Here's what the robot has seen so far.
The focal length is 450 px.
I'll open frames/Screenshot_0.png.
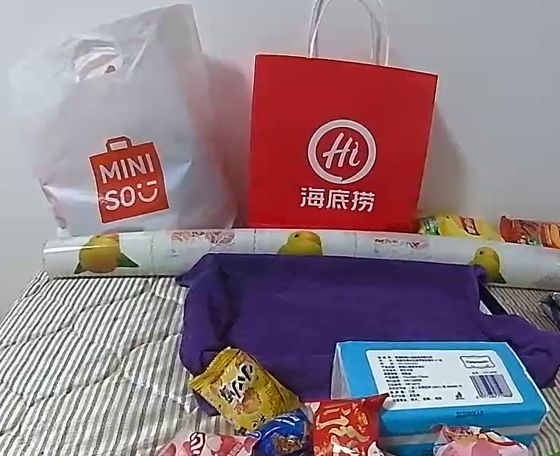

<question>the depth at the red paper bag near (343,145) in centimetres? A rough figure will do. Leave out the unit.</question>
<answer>56</answer>
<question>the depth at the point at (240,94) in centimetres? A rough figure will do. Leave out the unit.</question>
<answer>64</answer>
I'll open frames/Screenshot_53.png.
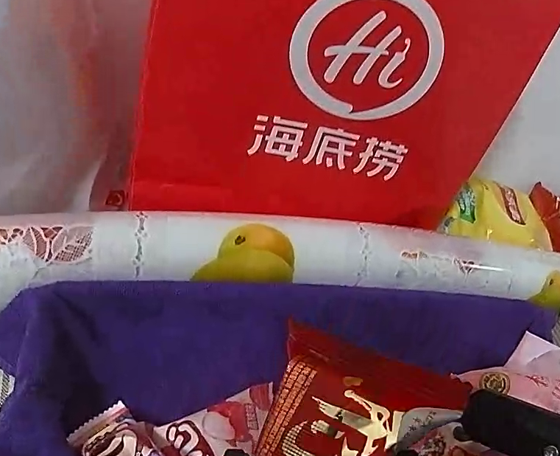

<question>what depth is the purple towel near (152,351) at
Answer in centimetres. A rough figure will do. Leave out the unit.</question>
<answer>22</answer>
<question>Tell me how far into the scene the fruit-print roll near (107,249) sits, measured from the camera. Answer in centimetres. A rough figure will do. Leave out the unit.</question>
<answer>21</answer>
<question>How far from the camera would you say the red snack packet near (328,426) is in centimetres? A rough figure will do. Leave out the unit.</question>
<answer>10</answer>
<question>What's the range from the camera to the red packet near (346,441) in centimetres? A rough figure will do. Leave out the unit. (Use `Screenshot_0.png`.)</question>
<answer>23</answer>
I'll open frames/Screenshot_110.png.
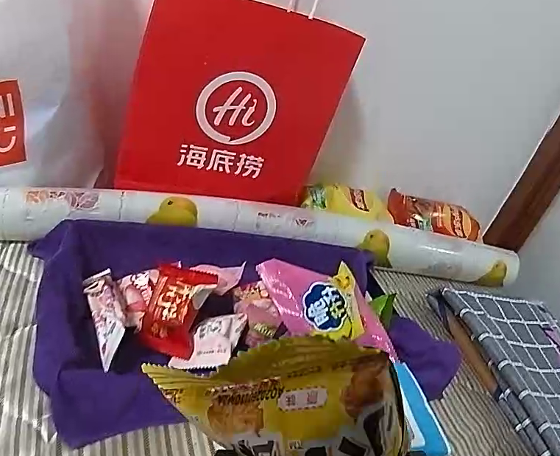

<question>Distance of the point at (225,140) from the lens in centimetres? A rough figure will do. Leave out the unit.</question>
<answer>50</answer>
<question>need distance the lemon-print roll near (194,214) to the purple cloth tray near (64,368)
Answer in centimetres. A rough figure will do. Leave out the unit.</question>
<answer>23</answer>
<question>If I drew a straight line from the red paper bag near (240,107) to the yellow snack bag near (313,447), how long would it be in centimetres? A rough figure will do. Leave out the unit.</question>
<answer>44</answer>
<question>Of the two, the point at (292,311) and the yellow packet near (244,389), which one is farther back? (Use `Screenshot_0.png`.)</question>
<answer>point at (292,311)</answer>
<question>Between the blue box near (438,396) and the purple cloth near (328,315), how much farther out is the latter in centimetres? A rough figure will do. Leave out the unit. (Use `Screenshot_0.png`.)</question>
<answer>20</answer>
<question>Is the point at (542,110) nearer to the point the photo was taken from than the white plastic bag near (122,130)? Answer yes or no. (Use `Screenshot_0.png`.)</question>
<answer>no</answer>
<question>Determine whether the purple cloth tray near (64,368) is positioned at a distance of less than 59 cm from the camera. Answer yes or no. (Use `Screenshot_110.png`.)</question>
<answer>yes</answer>
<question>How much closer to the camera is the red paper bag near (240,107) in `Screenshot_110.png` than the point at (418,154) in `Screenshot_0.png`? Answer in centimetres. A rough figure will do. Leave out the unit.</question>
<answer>9</answer>
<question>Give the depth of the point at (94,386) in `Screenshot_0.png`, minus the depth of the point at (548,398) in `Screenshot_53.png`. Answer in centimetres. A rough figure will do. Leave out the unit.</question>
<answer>22</answer>
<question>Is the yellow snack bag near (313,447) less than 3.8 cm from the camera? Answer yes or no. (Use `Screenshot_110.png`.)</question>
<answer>no</answer>
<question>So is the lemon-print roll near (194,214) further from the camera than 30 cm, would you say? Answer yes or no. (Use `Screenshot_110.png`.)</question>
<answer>yes</answer>
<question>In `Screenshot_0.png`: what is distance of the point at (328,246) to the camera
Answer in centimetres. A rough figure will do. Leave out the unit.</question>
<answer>55</answer>
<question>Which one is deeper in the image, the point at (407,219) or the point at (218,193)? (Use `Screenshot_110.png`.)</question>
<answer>point at (407,219)</answer>
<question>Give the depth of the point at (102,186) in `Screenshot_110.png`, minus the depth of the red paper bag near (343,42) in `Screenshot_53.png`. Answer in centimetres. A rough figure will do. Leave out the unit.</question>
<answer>30</answer>
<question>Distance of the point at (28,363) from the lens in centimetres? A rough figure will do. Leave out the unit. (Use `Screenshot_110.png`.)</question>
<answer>30</answer>
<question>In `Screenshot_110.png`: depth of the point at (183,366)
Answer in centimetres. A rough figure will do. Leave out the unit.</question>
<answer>32</answer>
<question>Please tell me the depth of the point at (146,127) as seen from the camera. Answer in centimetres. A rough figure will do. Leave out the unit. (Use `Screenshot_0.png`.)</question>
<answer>51</answer>
